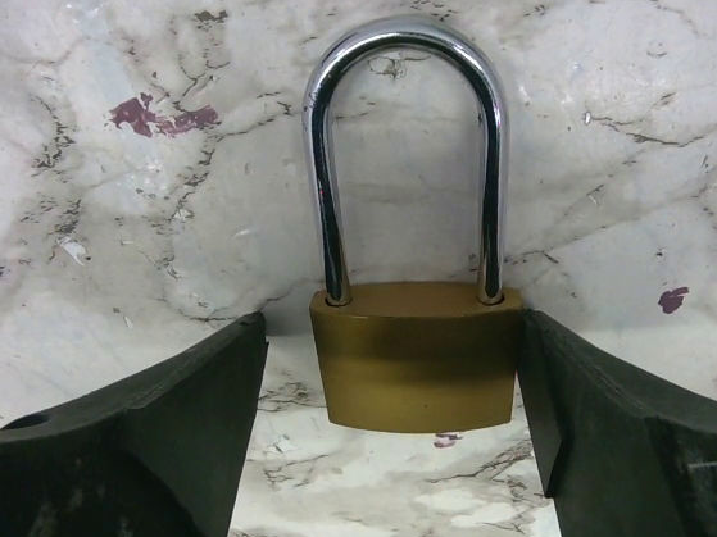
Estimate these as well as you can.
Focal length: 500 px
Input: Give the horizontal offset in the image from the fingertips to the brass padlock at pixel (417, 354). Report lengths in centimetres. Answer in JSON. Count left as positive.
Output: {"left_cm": -0.7}
